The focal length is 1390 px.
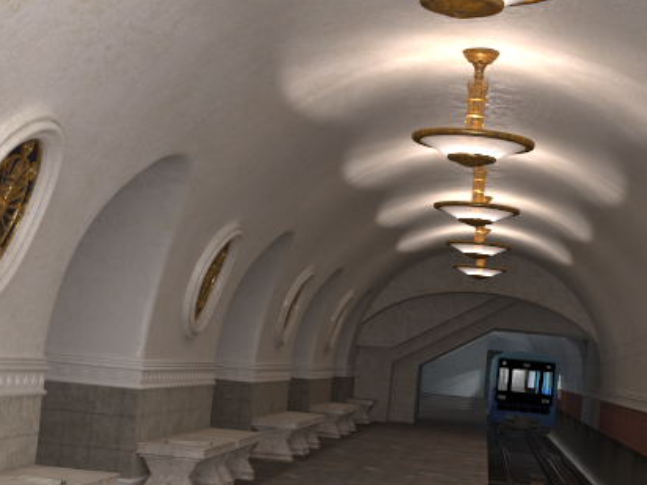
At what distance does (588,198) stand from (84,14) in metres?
11.2

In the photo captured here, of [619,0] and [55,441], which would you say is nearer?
[619,0]

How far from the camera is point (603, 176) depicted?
608 inches

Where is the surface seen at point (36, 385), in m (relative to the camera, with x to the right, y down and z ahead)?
(-1.92, 0.96, 9.38)

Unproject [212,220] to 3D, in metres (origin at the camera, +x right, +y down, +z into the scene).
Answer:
(-1.02, -0.20, 12.97)

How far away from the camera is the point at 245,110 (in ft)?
36.4

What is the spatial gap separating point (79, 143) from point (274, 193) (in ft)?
19.0

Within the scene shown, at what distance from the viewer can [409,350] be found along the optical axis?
32.1 metres

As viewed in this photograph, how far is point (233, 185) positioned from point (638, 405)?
40.7ft

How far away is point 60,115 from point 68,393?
4632 millimetres

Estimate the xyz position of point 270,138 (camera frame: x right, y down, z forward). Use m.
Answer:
(-0.46, -0.92, 12.40)

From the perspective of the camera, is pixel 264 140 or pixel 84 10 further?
pixel 264 140

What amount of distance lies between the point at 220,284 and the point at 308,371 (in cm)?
990

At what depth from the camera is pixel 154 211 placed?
1184 cm

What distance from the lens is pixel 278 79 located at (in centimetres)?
1084

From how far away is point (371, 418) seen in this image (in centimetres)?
3142

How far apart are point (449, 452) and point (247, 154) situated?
38.1 ft

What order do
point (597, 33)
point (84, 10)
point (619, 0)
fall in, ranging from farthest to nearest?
point (597, 33), point (619, 0), point (84, 10)

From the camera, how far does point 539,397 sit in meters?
45.8

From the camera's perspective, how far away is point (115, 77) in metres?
8.47

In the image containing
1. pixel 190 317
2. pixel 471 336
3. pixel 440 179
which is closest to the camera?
pixel 190 317

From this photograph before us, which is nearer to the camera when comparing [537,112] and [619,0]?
[619,0]

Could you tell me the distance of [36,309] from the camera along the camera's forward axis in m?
9.20
